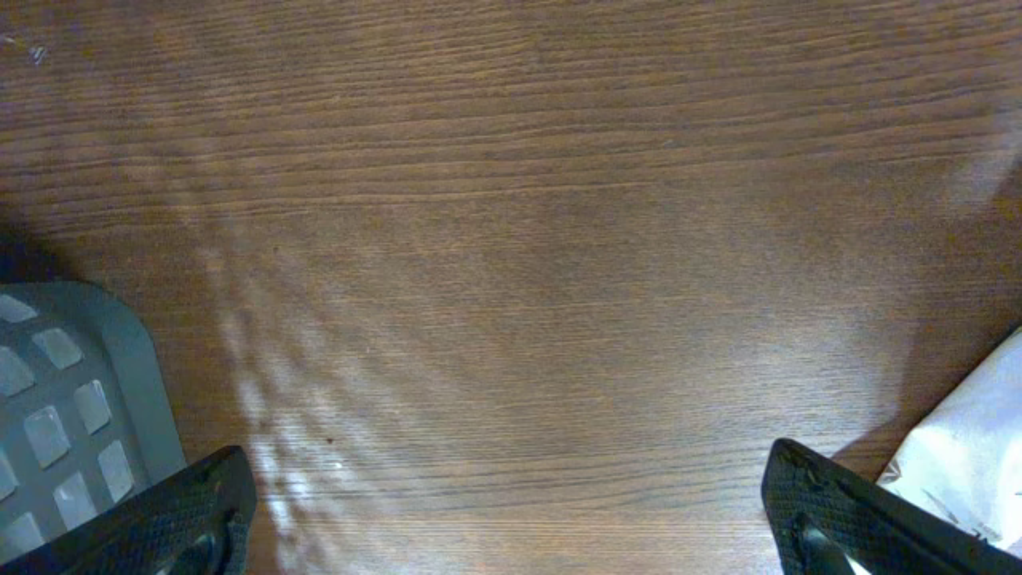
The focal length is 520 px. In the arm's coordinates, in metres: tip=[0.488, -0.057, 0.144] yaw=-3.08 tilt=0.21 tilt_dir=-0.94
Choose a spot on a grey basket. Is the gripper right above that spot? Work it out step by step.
Grey basket: at (90, 444)
Going straight down, the gripper lands at: (548, 271)
Gap right in the picture ≈ -0.193 m
Gap up in the picture ≈ -0.069 m
Picture right, in the arm's axes = (cos(yaw), sin(yaw)) = (cos(-3.08), sin(-3.08)) = (-0.998, -0.062)
Picture up, in the arm's axes = (-sin(yaw), cos(yaw)) = (0.062, -0.998)
Move = gap right × picture right + gap up × picture up = -0.193 × (-0.998, -0.062) + (-0.069) × (0.062, -0.998) = (0.188, 0.081) m
Goal = tip + move = (0.488, -0.057) + (0.188, 0.081) = (0.676, 0.024) m
Distance to move = √(0.188² + 0.081²) = 0.205 m
Lined up (within 0.02 m)? 0.205 ≥ 0.02, so no
